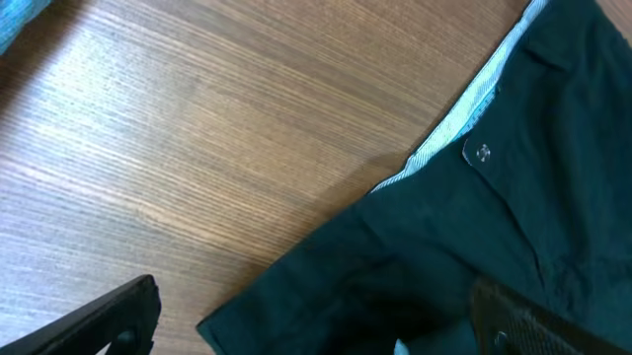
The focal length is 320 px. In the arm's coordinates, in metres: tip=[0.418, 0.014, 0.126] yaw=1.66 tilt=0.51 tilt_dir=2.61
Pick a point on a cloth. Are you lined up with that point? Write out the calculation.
Cloth: at (21, 16)
Where the gripper would land: (253, 216)
Error right in the picture: about -0.123 m
Error up in the picture: about 0.113 m
Picture right, in the arm's axes = (cos(yaw), sin(yaw)) = (cos(1.66), sin(1.66)) = (-0.089, 0.996)
Picture up, in the arm's axes = (-sin(yaw), cos(yaw)) = (-0.996, -0.089)
Move = error right * picture right + error up * picture up = -0.123 * (-0.089, 0.996) + 0.113 * (-0.996, -0.089) = (-0.102, -0.133) m
New position = tip + move = (0.418, 0.014) + (-0.102, -0.133) = (0.316, -0.119) m
Distance to move = sqrt((-0.102)^2 + (-0.133)^2) = 0.168 m
Lined up (within 0.02 m)? 0.168 >= 0.02, so no
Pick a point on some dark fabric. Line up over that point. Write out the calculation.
Dark fabric: at (516, 218)
Where the gripper would land: (253, 216)
Error right in the picture: about 0.239 m
Error up in the picture: about -0.010 m
Picture right, in the arm's axes = (cos(yaw), sin(yaw)) = (cos(1.66), sin(1.66)) = (-0.089, 0.996)
Picture up, in the arm's axes = (-sin(yaw), cos(yaw)) = (-0.996, -0.089)
Move = error right * picture right + error up * picture up = 0.239 * (-0.089, 0.996) + (-0.010) * (-0.996, -0.089) = (-0.011, 0.239) m
New position = tip + move = (0.418, 0.014) + (-0.011, 0.239) = (0.407, 0.253) m
Distance to move = sqrt((-0.011)^2 + 0.239^2) = 0.239 m
Lined up before the move (within 0.02 m)? 0.239 >= 0.02, so no
